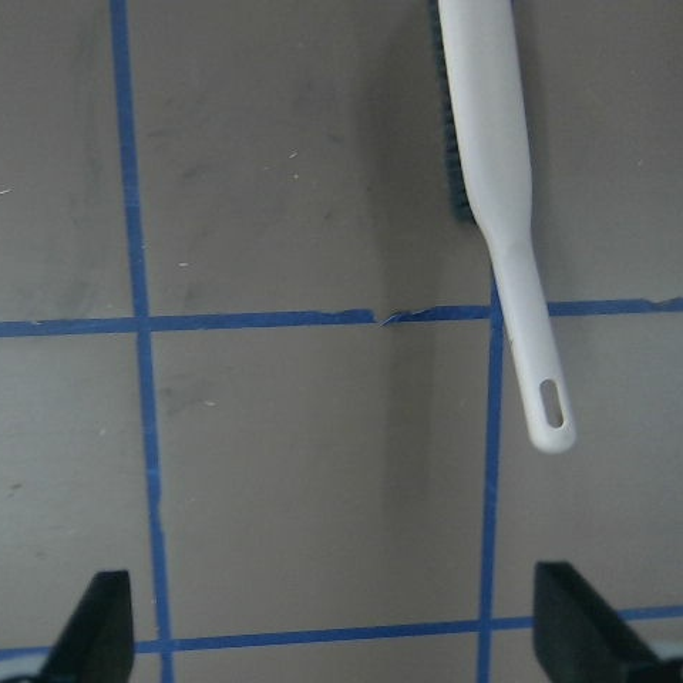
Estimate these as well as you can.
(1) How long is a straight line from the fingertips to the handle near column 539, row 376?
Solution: 25.1 centimeters
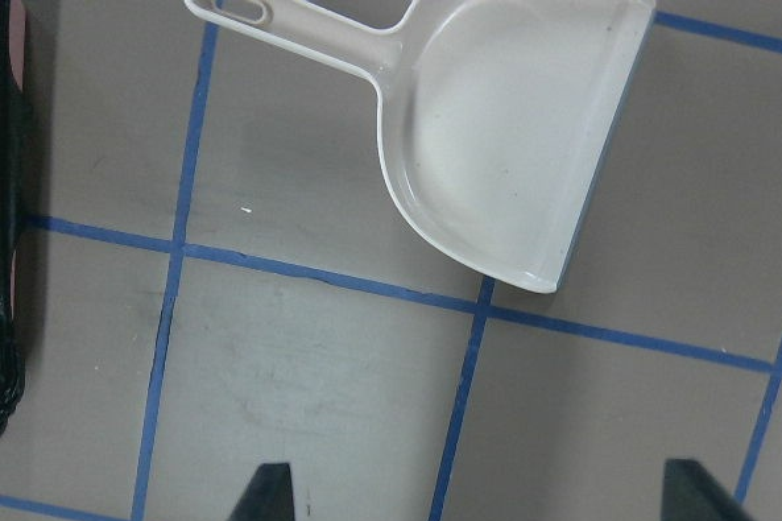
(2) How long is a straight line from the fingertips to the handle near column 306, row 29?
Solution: 39.3 centimeters
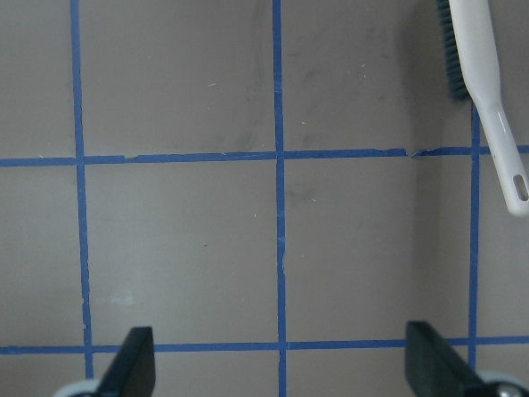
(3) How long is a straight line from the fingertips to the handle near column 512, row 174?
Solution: 37.2 centimeters
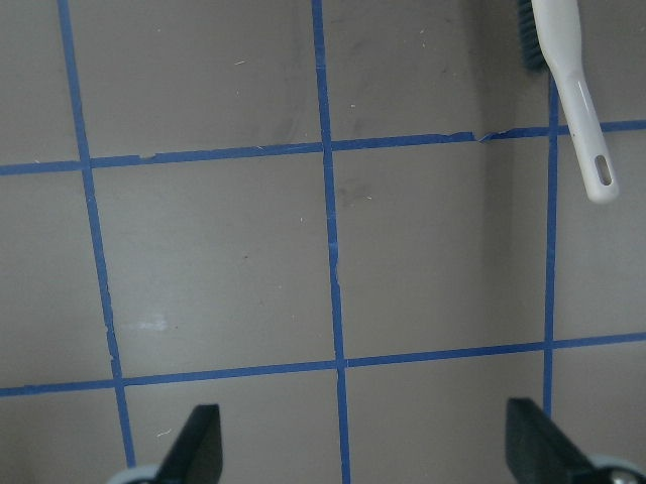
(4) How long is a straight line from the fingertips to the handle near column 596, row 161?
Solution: 36.5 centimeters
